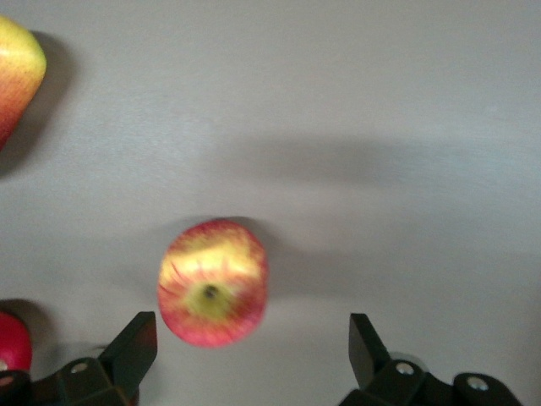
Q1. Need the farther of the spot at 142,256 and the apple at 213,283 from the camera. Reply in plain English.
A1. I'd go with the spot at 142,256.

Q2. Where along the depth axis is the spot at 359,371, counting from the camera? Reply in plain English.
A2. Close to 5.2 inches.

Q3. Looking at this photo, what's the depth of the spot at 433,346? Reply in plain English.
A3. Its depth is about 10.4 inches.

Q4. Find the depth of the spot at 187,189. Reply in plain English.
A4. I'd estimate 9.2 inches.

